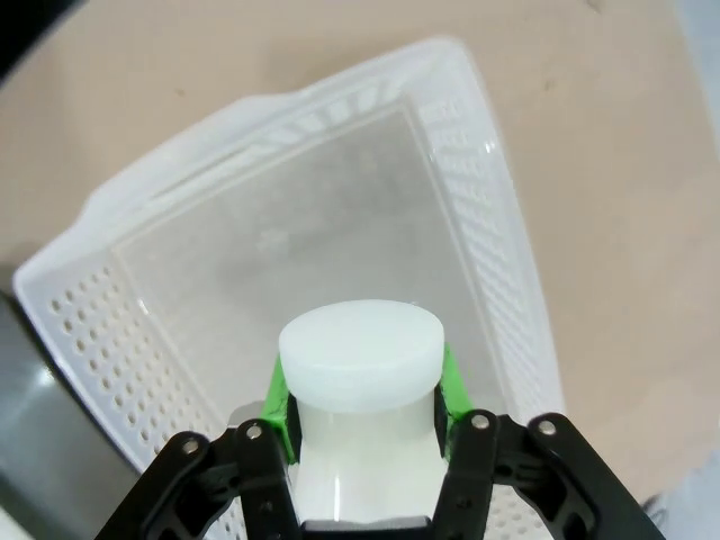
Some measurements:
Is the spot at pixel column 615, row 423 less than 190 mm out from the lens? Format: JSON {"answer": false}
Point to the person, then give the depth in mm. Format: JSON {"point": null, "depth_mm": null}
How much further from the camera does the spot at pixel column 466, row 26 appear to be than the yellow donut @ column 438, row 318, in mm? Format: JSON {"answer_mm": null}
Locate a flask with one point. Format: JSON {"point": [360, 360]}
